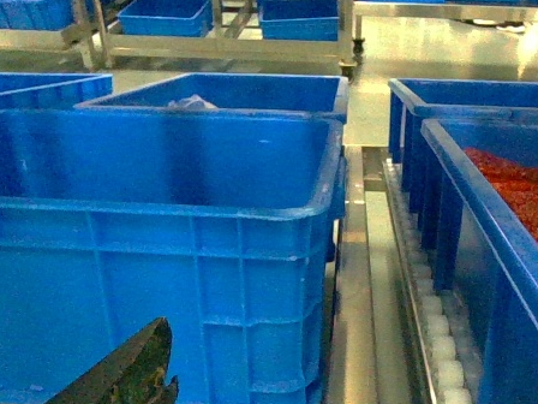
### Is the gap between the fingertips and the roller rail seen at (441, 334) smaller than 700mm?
yes

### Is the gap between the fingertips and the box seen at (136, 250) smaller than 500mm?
yes

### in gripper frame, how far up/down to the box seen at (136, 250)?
down 93mm

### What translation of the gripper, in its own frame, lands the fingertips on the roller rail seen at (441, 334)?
right 103mm, then down 263mm, then forward 280mm

